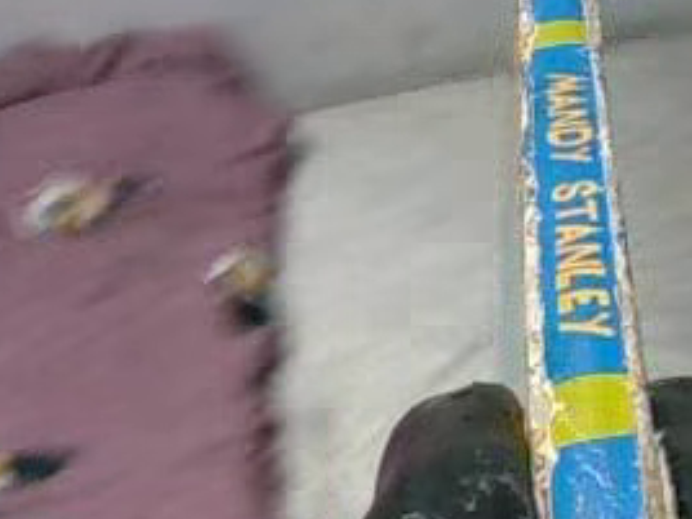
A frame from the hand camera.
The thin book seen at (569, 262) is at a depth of 0.097 meters.
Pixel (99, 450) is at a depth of 0.768 meters.
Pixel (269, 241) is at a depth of 1.037 meters.
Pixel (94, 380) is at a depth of 0.855 meters.
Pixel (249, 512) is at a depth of 0.653 meters.
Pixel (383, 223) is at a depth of 1.042 meters.
